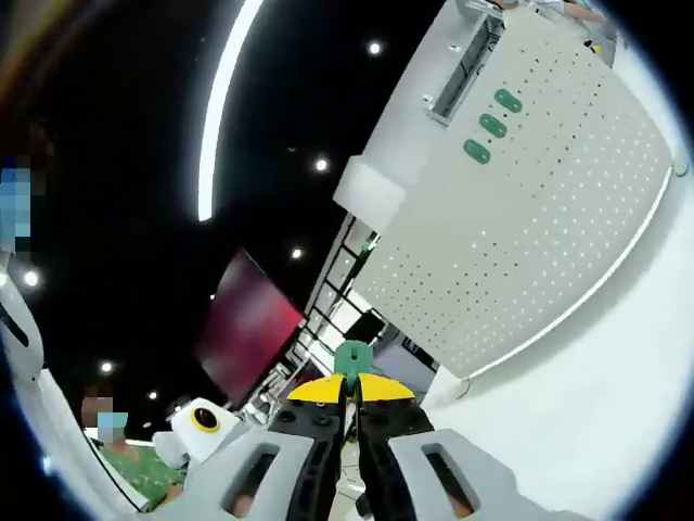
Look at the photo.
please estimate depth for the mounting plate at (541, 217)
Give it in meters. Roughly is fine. 0.25 m
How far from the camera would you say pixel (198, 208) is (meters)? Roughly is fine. 1.51 m
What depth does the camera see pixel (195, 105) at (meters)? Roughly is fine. 1.28 m
